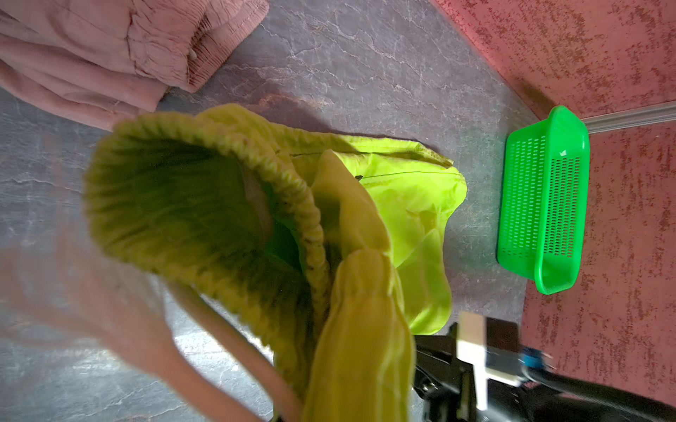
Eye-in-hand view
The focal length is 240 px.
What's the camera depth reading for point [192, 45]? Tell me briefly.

Somewhere near 21.1 cm.

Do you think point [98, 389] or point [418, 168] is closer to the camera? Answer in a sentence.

That's point [98, 389].

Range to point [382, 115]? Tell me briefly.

36.5 cm, roughly.

